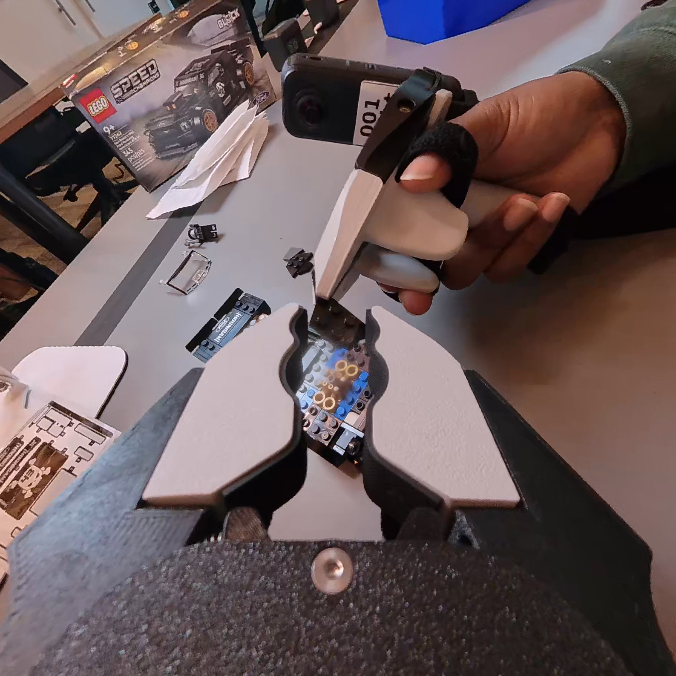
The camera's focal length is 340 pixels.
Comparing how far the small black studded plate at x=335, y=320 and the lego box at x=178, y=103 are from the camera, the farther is the lego box.
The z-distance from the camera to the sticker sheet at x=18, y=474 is 0.268 m.
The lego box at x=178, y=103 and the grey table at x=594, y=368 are 0.596 m apart.
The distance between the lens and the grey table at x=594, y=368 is 0.189 m.
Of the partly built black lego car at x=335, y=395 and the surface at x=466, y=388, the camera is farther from the partly built black lego car at x=335, y=395.
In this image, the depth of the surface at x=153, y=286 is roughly 0.385 m.
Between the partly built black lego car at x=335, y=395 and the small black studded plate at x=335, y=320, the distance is 0.074 m.
